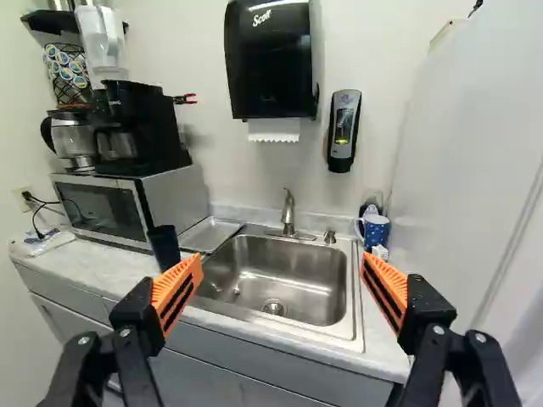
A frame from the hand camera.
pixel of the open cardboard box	Open cardboard box not found
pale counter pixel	(x=93, y=261)
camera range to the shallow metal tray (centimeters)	98.7
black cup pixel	(x=165, y=245)
